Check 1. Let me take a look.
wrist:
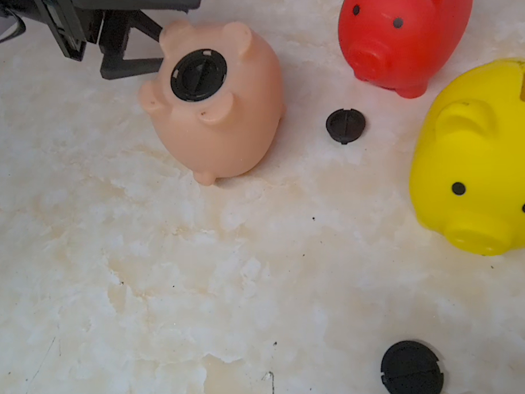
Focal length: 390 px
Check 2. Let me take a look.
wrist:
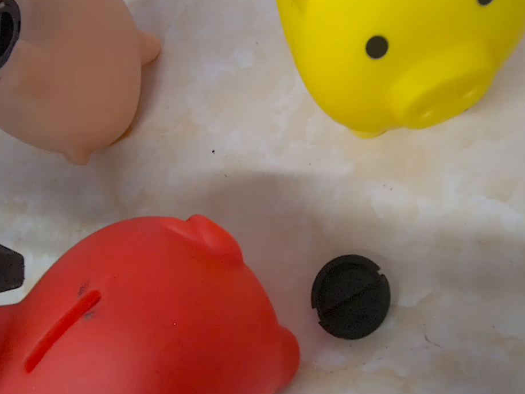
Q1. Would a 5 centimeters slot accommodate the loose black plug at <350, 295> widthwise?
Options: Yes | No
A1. Yes

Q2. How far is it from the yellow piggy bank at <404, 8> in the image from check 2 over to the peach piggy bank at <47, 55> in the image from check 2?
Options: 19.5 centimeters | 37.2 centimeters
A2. 19.5 centimeters

